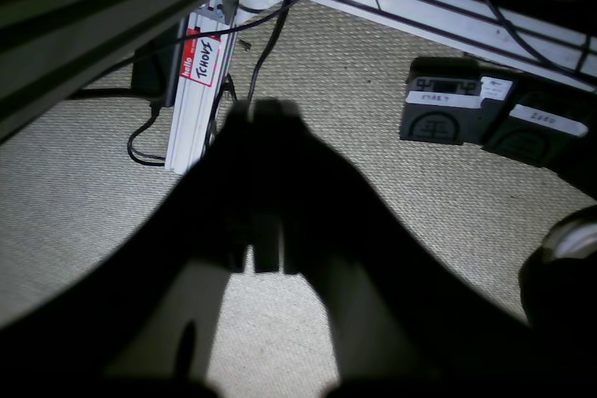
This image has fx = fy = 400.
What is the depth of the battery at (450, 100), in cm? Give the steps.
Physical size: about 13.1 cm
Endpoints: (406, 96), (503, 105)
Size in the image = sqrt((503 - 406)^2 + (105 - 96)^2) = 97 px
Depth = focal length * physical size / size in the image = 400 * 13.1 / 97 = 54.0 cm
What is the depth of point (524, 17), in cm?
46.3
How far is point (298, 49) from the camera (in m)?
0.648
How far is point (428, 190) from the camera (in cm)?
74.5
